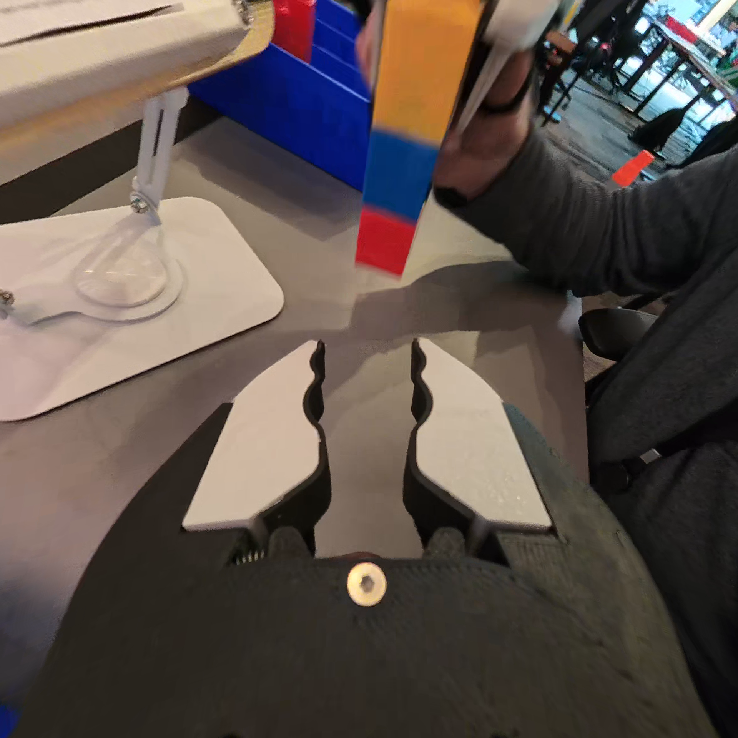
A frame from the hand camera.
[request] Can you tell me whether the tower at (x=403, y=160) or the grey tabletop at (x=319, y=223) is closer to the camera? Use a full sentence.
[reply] In the comparison between the tower at (x=403, y=160) and the grey tabletop at (x=319, y=223), the closer to the camera is the tower.
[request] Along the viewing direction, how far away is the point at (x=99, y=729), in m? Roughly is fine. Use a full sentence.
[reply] In camera coordinates, the point at (x=99, y=729) has a depth of 0.04 metres.
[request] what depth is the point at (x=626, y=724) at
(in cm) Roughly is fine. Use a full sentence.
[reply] The point at (x=626, y=724) lies at roughly 4 centimetres from the camera.
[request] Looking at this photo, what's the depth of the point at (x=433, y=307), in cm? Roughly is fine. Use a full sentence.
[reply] The camera sees the point at (x=433, y=307) at a depth of 37 centimetres.
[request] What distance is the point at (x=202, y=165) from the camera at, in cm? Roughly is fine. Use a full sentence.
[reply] The point at (x=202, y=165) is at a depth of 35 centimetres.
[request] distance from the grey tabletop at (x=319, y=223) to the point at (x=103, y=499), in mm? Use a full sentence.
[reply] Between the grey tabletop at (x=319, y=223) and the point at (x=103, y=499), the distance is 331 millimetres.
